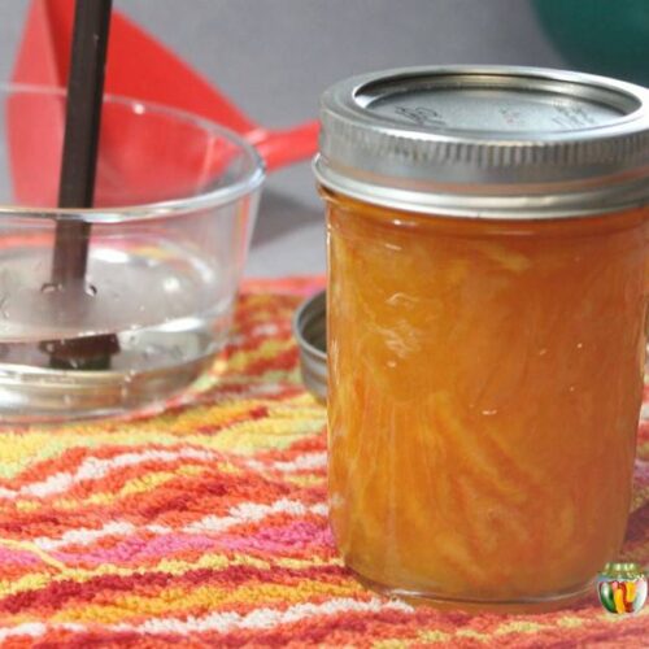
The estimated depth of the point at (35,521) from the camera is 0.529m.
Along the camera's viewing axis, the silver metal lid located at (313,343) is 0.617m out.
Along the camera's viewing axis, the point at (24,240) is 0.589m out.
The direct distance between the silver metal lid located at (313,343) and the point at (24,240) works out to 0.082m.
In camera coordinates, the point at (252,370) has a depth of 0.621m.
